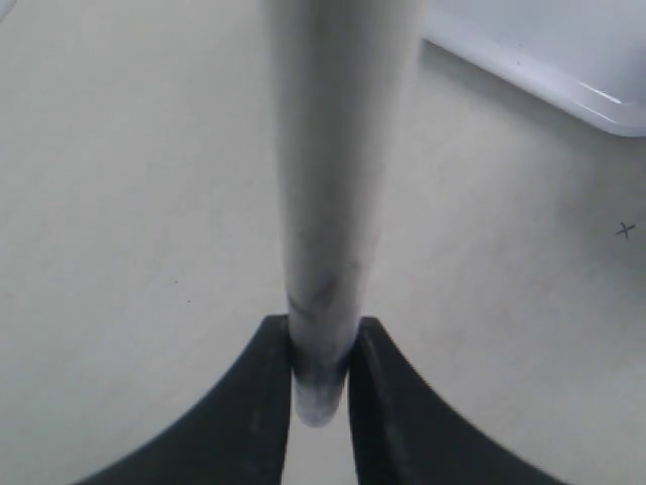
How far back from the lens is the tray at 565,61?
27.0 centimeters.

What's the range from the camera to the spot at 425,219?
Its depth is about 29.8 centimeters.

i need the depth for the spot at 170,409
I'd say 35.3 centimeters.

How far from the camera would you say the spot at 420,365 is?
I'd say 30.7 centimeters.

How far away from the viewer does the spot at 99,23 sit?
Roughly 34.0 centimeters.

